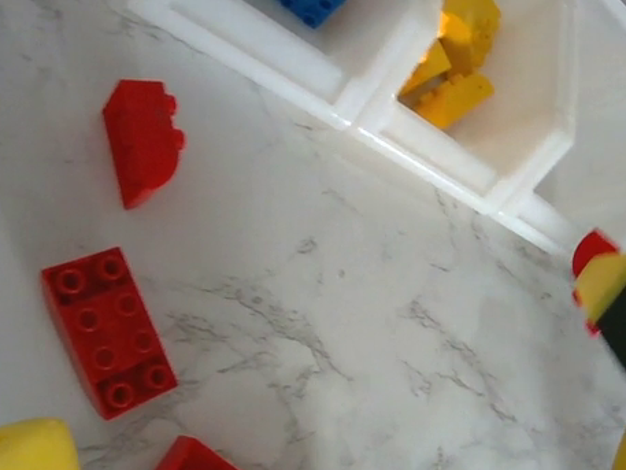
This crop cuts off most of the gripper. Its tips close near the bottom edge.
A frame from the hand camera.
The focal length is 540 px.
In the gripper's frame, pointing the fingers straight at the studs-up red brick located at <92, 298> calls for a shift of 10 centimeters left and 4 centimeters down.
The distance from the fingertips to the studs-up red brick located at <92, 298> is 15 centimeters.
